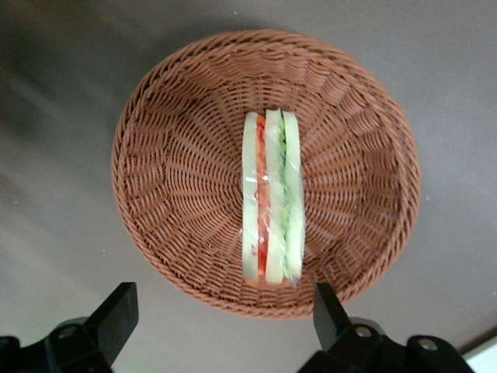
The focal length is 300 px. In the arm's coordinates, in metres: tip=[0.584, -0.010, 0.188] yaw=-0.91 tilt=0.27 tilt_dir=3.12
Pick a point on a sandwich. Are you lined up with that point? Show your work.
Sandwich: pixel (269, 210)
Spot straight below the gripper: (251, 220)
Gap right in the picture ≈ 0.014 m
Gap up in the picture ≈ 0.006 m
Picture right, in the arm's axes = (cos(yaw), sin(yaw)) = (cos(-0.91), sin(-0.91)) = (0.614, -0.790)
Picture up, in the arm's axes = (-sin(yaw), cos(yaw)) = (0.790, 0.614)
Move = gap right · picture right + gap up · picture up = 0.014 · (0.614, -0.790) + 0.006 · (0.790, 0.614) = (0.013, -0.007) m
Goal = tip + move = (0.584, -0.010) + (0.013, -0.007) = (0.597, -0.017) m
Distance to move = √(0.013² + (-0.007)²) = 0.015 m
Lined up (within 0.02 m)? 0.015 < 0.02, so yes
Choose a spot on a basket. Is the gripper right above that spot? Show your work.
Basket: pixel (179, 156)
Spot straight below the gripper: (251, 220)
Gap right in the picture ≈ -0.094 m
Gap up in the picture ≈ 0.025 m
Picture right, in the arm's axes = (cos(yaw), sin(yaw)) = (cos(-0.91), sin(-0.91)) = (0.614, -0.790)
Picture up, in the arm's axes = (-sin(yaw), cos(yaw)) = (0.790, 0.614)
Move = gap right · picture right + gap up · picture up = -0.094 · (0.614, -0.790) + 0.025 · (0.790, 0.614) = (-0.038, 0.090) m
Goal = tip + move = (0.584, -0.010) + (-0.038, 0.090) = (0.546, 0.080) m
Distance to move = √((-0.038)² + 0.090²) = 0.098 m
Lined up (within 0.02 m)? 0.098 ≥ 0.02, so no
